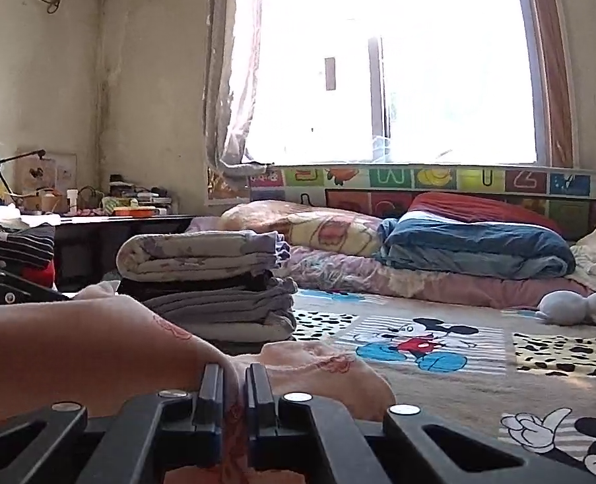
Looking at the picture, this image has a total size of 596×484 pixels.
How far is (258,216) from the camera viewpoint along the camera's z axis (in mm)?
1691

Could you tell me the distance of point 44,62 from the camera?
2.089 m

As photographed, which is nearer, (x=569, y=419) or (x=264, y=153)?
(x=569, y=419)

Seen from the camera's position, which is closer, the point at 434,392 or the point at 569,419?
the point at 569,419

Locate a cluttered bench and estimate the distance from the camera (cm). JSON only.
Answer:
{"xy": [81, 225], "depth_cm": 165.2}

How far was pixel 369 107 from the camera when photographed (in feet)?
6.441

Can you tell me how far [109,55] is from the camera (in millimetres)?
2450

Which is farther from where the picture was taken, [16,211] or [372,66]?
[372,66]

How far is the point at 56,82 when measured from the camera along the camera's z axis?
2.168 m

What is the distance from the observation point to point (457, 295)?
1.254 metres

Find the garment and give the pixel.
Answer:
[8,361]

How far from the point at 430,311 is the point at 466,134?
0.993 meters

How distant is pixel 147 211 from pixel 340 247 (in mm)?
854

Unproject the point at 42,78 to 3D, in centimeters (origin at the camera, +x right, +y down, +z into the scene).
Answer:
(-122.8, -82.2, 208.6)

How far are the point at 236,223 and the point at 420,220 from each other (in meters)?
0.628

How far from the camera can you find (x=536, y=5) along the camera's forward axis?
159.0cm

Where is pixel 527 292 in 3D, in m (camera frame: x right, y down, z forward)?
(0.608, 0.126, 1.190)

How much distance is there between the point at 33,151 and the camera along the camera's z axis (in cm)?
191.5

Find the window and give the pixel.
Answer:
(391,38)

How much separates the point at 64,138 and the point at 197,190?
2.479ft
